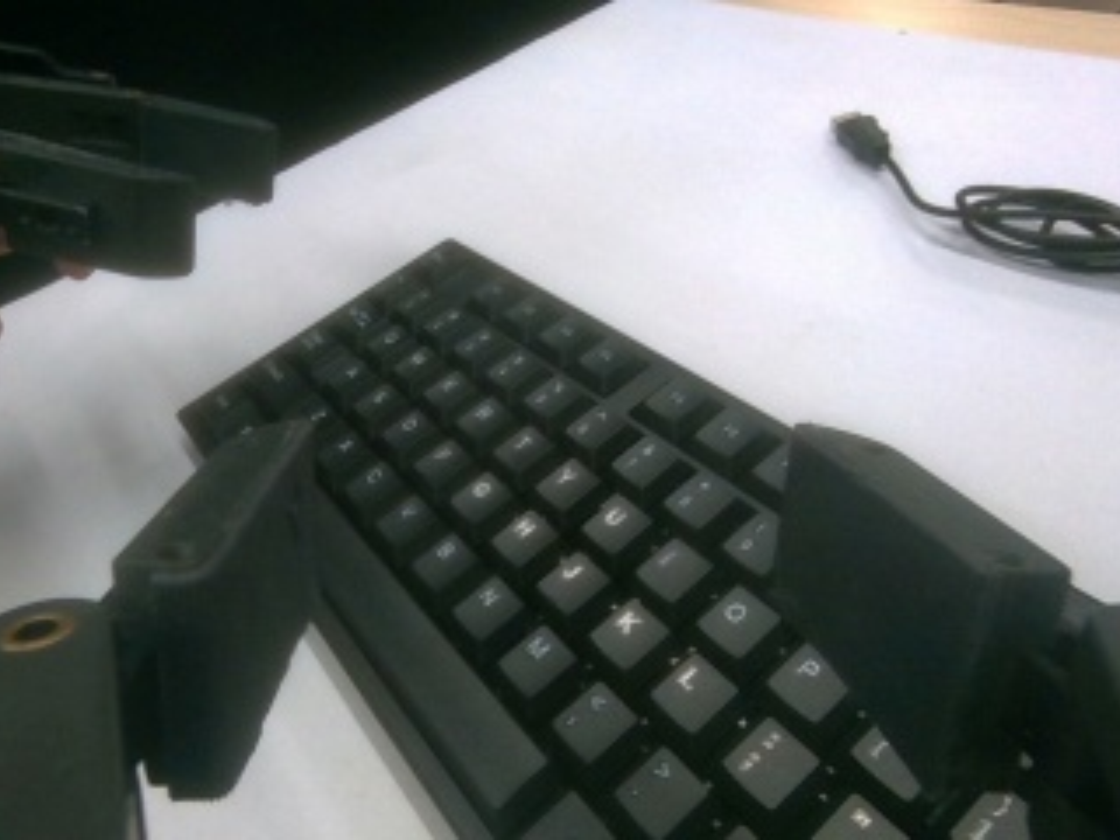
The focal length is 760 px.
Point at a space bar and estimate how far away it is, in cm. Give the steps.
Location: (488, 750)
Edge pixels: (403, 703), (460, 662)
Span in the image = √((460 − 403)² + (703 − 662)²) = 70 px
Real span ≈ 1.6 cm
Distance from the camera = focal length × real span ÷ span in the image = 760 × 1.6 ÷ 70 = 17.4 cm
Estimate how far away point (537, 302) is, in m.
0.258
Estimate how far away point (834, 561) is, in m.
0.088
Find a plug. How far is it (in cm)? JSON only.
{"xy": [862, 138], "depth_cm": 31.5}
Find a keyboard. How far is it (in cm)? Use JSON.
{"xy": [600, 691], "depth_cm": 16.2}
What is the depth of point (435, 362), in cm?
25.1
